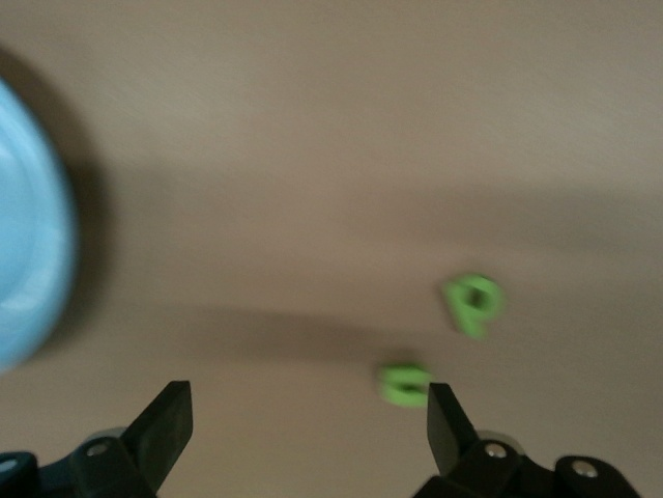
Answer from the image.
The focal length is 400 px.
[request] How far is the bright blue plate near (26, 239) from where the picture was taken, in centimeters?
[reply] 22.5 cm or so.
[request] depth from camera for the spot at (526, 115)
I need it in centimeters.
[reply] I'd say 19.8 cm.
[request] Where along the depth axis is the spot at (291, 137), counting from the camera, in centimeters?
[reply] I'd estimate 20.8 cm.
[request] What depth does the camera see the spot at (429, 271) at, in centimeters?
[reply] It's roughly 21.9 cm from the lens.
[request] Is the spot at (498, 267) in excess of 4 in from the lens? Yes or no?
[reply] Yes.
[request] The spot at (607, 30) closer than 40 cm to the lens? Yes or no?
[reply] Yes.
